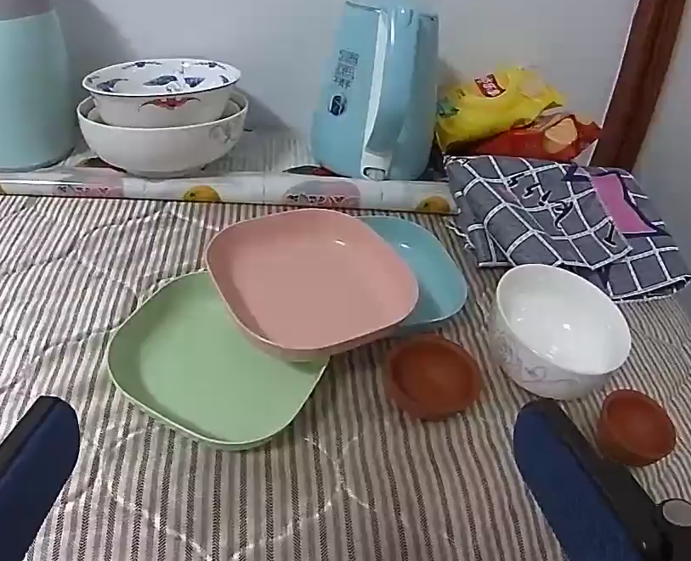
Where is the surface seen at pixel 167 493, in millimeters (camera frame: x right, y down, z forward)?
(-105, 132, 287)

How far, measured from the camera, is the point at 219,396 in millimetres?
347

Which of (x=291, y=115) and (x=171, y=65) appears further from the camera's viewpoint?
(x=291, y=115)

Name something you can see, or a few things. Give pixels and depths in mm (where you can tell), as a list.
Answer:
- striped tablecloth (222, 553): 267 mm
- thermos jug (17, 70): 451 mm
- blue kettle (374, 87): 508 mm
- pink plate (307, 286): 402 mm
- blue plate (428, 271)
- checked cloth (562, 222): 533 mm

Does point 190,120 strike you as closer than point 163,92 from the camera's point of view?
Yes

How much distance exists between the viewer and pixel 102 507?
270 millimetres

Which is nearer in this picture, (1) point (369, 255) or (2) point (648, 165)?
(1) point (369, 255)

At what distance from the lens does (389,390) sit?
35.4 cm

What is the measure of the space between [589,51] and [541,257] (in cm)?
44.3

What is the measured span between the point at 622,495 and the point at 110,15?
2.262 ft

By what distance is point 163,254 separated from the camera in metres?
0.456

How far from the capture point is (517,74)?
24.80 inches

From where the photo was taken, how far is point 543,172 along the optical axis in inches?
21.57

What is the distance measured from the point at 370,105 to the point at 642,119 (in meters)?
0.493

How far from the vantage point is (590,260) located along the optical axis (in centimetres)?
50.8

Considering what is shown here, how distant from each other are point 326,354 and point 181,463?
118mm

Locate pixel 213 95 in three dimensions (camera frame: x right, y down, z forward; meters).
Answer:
(-0.133, -0.189, 0.497)

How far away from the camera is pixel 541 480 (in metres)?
0.099
